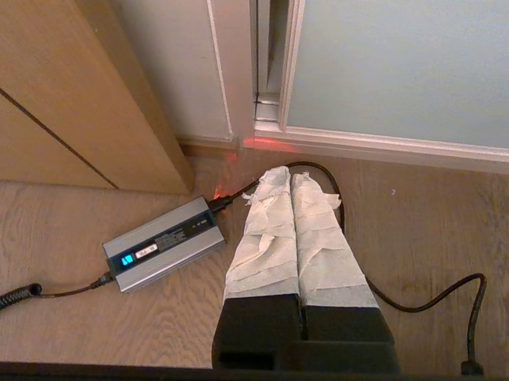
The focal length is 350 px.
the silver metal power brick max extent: 21 cm
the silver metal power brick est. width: 10 cm
